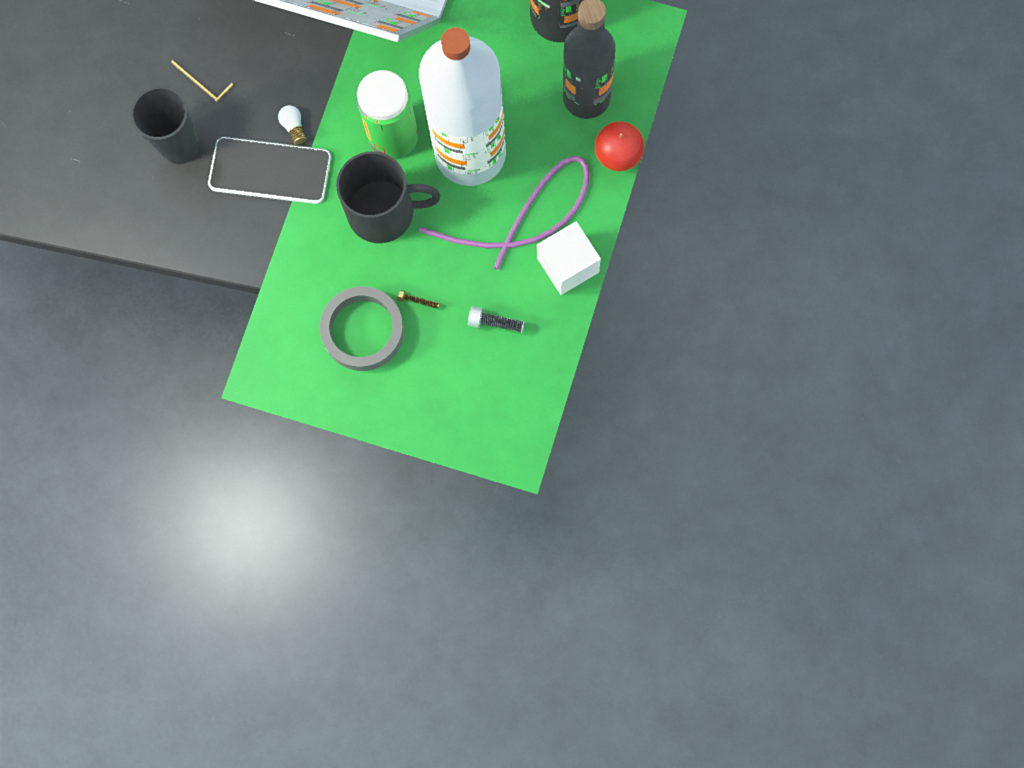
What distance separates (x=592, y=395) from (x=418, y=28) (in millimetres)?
819

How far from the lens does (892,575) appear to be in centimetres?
237.4

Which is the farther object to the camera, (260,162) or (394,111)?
(260,162)

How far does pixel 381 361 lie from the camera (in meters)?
1.798

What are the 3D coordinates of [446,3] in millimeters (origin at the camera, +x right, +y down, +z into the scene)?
(-83, -480, 1914)

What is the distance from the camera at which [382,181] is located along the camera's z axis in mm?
1866

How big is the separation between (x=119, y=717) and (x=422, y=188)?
1.068 metres

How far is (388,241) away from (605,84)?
0.322 meters

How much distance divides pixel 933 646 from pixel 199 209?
4.269 ft

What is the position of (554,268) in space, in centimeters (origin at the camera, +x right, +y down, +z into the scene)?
(5.0, -13.6, 178.3)

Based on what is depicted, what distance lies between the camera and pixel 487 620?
2373 mm

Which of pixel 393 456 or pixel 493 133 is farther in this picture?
pixel 393 456

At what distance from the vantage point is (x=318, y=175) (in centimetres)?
186.5

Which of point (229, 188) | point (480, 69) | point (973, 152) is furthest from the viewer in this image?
point (973, 152)

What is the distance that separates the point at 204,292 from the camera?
2.504m

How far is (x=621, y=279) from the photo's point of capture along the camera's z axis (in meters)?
2.492

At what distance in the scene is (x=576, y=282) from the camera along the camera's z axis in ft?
5.971

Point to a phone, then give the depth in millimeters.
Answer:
(270,170), 1868 millimeters
